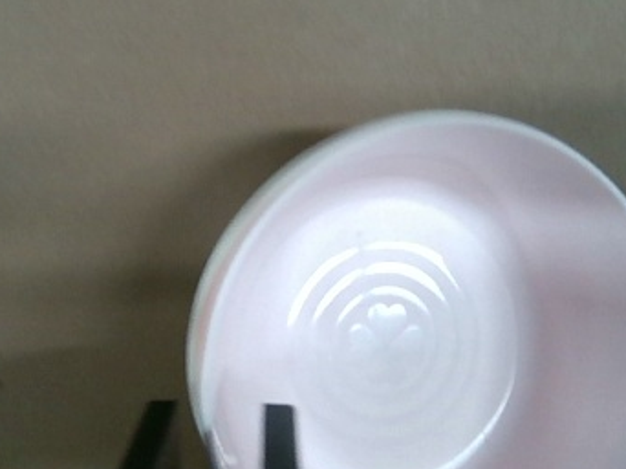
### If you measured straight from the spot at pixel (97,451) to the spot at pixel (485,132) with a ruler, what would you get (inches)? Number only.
5.7

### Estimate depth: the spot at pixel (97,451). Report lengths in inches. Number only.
8.4

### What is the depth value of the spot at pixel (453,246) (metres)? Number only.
0.197

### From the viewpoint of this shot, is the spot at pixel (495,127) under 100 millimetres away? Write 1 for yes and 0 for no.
0

